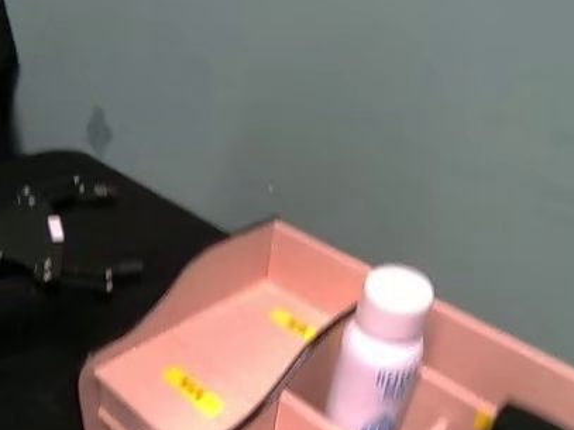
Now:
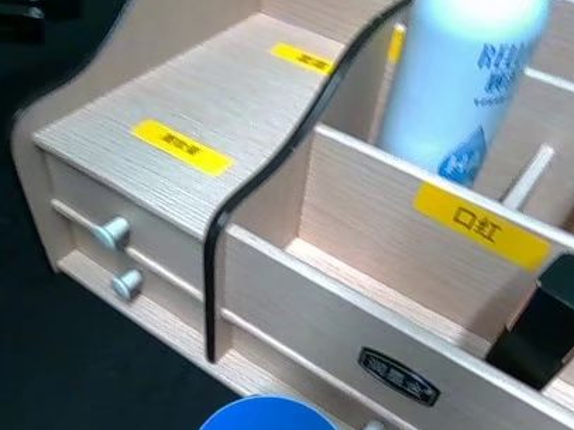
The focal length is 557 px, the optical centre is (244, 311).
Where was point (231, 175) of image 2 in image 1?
[223, 417]
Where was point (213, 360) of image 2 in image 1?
out of view
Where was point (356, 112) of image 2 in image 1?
[315, 379]
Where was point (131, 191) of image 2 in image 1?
[153, 421]
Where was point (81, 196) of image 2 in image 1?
[119, 414]
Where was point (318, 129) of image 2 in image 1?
[282, 396]
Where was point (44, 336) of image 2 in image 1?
out of view
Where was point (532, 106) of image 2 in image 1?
[430, 395]
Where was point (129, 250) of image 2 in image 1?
out of view
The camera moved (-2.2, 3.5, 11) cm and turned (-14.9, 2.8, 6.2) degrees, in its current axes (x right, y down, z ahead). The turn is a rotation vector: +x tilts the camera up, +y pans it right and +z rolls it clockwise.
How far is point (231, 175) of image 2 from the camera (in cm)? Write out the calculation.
Match in image 1: (223, 417)
Lens distortion: small
Corrected for the turn = (223, 417) rotated by (14.9, -2.8, -6.2) degrees = (200, 274)
Parallax in y = 274 − 175 = 99 px
Pixels from centre = 274 − 311 = -37 px
Depth = (focal length × move down − pixels from centre × move ahead) / parallax = (557 × 3.5 − (-37) × 11) / 99 = (1949.5 − (-407)) / 99 = 2356.5 / 99 = 23.8 cm
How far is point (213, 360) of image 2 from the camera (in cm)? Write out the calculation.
Match in image 1: out of view, so can't triangulate
Depth ≈ 26.3 cm
